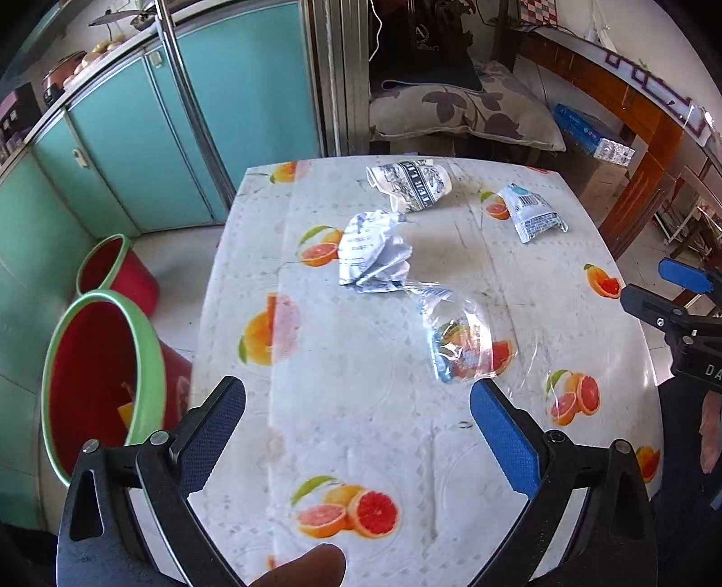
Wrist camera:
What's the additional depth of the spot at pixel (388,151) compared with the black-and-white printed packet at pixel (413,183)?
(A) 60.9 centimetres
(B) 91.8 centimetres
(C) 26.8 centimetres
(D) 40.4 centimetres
D

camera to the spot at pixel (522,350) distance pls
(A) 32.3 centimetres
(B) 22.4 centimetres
B

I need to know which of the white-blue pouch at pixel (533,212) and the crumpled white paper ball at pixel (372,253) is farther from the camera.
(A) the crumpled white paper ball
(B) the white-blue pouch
B

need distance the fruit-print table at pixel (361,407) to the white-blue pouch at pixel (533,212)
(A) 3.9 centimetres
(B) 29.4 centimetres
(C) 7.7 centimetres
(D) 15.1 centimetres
B

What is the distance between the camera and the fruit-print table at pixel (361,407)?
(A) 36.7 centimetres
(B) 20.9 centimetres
B

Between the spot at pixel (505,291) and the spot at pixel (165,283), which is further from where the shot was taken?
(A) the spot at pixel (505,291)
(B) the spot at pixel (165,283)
B

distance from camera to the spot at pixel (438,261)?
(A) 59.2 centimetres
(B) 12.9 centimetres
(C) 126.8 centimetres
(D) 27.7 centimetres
D

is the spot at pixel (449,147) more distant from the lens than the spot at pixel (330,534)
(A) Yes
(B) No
A

